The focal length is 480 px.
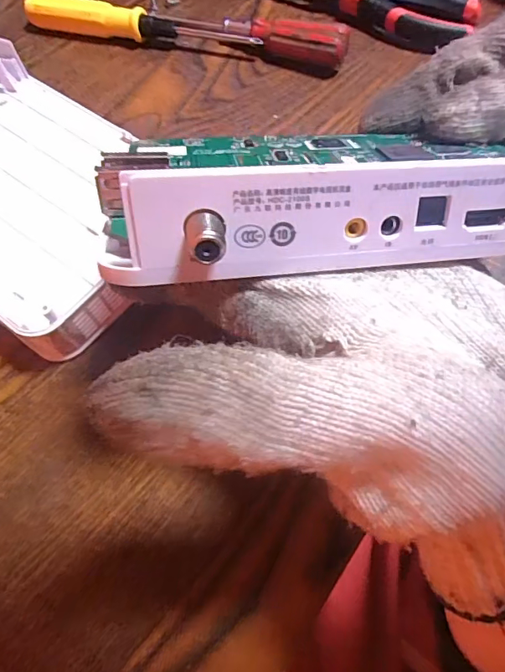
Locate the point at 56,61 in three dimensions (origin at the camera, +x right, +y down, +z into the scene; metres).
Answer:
(-0.127, -0.181, 0.312)

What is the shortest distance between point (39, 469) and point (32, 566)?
0.034 meters

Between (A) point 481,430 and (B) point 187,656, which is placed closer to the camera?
(A) point 481,430

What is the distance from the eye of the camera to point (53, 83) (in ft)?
0.996

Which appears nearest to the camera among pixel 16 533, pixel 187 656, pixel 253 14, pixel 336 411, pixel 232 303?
pixel 336 411

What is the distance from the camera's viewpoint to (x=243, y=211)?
0.389 ft

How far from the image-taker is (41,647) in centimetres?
18.2

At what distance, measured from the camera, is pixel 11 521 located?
19.9 cm

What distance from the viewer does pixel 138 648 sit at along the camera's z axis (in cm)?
17.8

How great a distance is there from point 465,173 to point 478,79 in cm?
11.2

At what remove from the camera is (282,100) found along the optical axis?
0.289m

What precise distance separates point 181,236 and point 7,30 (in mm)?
316

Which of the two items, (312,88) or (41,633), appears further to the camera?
(312,88)

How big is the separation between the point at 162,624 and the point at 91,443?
0.236 feet

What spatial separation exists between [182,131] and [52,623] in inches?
9.59

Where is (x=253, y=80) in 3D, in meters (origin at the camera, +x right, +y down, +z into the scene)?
(0.001, -0.167, 0.297)

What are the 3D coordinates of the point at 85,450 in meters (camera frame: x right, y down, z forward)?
(-0.066, 0.045, 0.209)

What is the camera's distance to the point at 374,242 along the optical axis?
0.129 metres

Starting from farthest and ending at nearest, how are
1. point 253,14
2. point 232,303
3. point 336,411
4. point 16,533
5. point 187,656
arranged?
point 253,14 → point 16,533 → point 187,656 → point 232,303 → point 336,411

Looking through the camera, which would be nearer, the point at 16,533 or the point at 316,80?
the point at 16,533

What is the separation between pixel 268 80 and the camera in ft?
0.974

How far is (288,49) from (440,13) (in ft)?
0.403

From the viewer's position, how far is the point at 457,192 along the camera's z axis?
123 millimetres
